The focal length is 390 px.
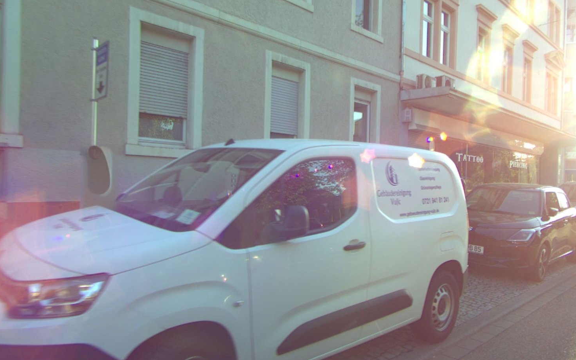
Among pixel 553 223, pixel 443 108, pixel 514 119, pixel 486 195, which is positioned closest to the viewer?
pixel 553 223

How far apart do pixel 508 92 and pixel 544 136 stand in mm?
4995

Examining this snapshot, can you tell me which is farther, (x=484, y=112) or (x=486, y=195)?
(x=484, y=112)

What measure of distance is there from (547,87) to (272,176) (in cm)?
2416

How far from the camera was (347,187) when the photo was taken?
3.11 m

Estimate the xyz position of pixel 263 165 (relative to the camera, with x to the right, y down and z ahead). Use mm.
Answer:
(-156, -86, 2418)

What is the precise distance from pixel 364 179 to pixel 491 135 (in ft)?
49.1

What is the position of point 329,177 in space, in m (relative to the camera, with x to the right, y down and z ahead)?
(0.33, -0.02, 3.17)

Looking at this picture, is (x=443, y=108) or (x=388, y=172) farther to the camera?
(x=443, y=108)

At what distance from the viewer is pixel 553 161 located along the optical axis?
78.7 ft

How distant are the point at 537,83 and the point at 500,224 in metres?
17.7

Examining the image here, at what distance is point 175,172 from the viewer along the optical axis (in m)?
3.43

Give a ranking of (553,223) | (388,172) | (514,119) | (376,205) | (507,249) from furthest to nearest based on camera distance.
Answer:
(514,119) → (553,223) → (507,249) → (388,172) → (376,205)

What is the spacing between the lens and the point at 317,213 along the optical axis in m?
3.23

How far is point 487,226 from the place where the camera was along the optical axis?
23.5 ft

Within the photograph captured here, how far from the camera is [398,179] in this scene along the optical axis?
3.40 metres

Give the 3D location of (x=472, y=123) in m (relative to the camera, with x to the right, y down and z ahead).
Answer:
(6.68, -1.98, 14.83)

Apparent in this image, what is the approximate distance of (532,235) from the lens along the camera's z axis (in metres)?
6.31

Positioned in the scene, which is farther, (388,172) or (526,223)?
(526,223)

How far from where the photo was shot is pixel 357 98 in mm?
10763

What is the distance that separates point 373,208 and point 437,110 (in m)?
11.3

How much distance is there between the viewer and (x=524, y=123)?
1653 centimetres

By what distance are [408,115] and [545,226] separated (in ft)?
19.8
